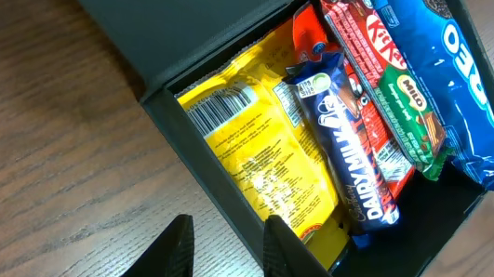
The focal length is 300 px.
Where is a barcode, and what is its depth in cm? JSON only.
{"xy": [219, 108], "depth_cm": 17.7}
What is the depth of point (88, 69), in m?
0.19
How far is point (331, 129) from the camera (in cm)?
18.0
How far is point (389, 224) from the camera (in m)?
0.20
